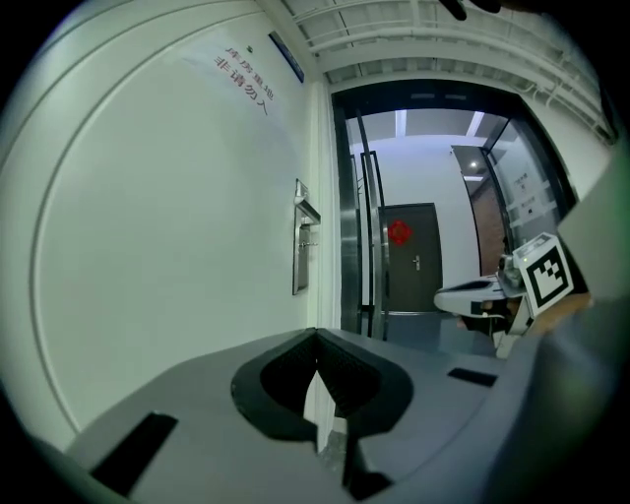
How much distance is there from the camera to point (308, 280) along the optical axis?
445mm

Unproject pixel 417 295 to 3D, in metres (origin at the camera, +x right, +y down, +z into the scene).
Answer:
(2.231, 0.944, 2.785)

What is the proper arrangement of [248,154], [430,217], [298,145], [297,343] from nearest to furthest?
[297,343] < [248,154] < [298,145] < [430,217]

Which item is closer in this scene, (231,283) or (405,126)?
(231,283)

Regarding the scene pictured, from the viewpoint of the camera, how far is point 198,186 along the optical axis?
0.169 m

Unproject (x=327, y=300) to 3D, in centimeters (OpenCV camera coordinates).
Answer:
(4.2, 16.4, 48.9)

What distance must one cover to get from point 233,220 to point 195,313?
0.503 feet

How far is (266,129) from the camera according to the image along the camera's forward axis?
296 millimetres

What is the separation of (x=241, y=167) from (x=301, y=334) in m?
0.289

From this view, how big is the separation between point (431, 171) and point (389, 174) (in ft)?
3.683

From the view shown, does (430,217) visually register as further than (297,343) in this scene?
Yes

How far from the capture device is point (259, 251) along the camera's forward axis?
0.282 meters

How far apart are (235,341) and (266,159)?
0.374 meters

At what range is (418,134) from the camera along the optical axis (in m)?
3.011

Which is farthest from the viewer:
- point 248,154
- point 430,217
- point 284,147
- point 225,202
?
point 430,217

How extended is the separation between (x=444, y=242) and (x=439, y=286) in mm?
986

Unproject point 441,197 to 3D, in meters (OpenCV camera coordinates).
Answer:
(2.996, -1.307, 2.778)

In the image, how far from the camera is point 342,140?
868 millimetres

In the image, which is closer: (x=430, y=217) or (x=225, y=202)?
(x=225, y=202)

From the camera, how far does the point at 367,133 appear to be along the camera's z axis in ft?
11.197

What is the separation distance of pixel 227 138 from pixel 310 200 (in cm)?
32.2

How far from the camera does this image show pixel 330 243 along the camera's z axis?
52.7cm

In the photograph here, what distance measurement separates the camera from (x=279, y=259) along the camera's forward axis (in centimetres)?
33.9
